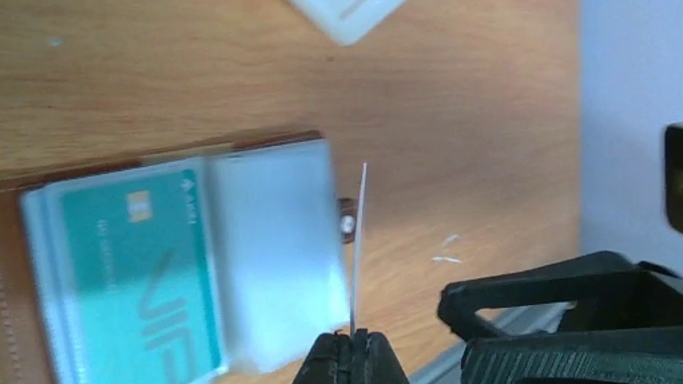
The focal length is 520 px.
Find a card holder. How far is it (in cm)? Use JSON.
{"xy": [18, 329], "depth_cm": 16.4}
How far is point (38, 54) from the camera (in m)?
0.173
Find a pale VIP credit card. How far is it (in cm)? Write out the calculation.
Position in the image: (120, 249)
Edge pixels: (46, 326), (216, 295)
Apparent size = sqrt((216 - 46)**2 + (326 - 295)**2) = 173 px
Actual size ~ 6.5 cm
Depth = focal length * actual size / apparent size = 520 * 6.5 / 173 = 19.5 cm
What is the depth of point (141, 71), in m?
0.201
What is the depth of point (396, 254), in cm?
34.5
